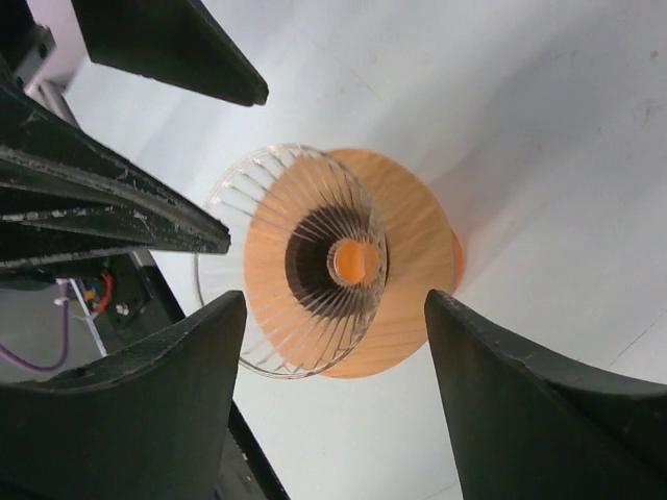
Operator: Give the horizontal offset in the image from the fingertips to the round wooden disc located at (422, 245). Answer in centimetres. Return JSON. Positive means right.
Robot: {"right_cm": 4.1}
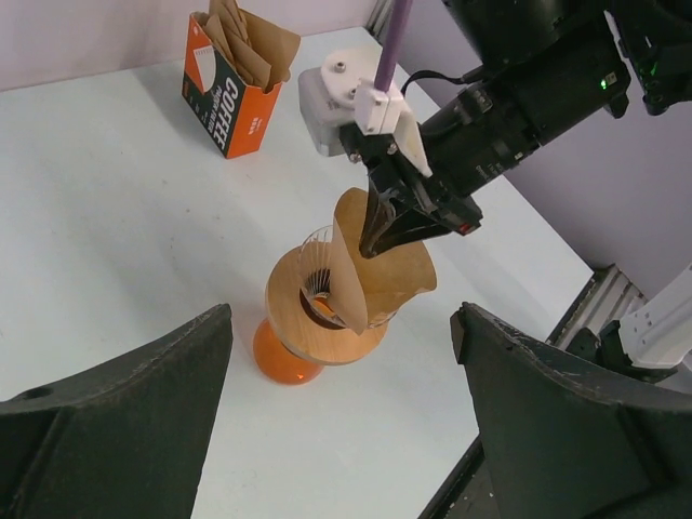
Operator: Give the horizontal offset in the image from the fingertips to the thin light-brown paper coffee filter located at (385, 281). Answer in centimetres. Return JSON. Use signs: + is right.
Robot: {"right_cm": 3.4}
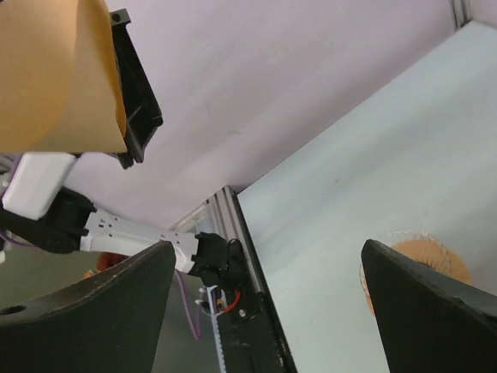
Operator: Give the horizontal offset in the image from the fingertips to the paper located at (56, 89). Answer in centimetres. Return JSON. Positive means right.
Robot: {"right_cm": -9.6}
